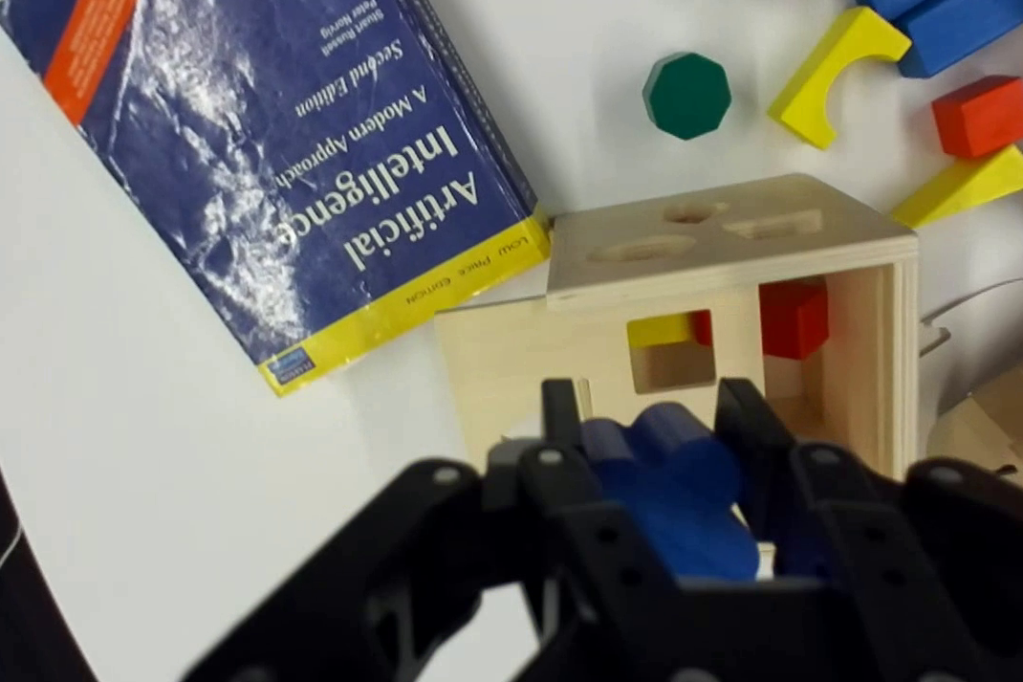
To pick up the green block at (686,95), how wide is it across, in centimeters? 4.3
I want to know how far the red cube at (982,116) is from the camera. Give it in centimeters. 34.9
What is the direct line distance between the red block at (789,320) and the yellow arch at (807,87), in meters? 0.115
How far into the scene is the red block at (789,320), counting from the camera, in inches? 13.6
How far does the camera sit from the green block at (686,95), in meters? 0.342
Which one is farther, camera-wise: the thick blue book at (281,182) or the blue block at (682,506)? thick blue book
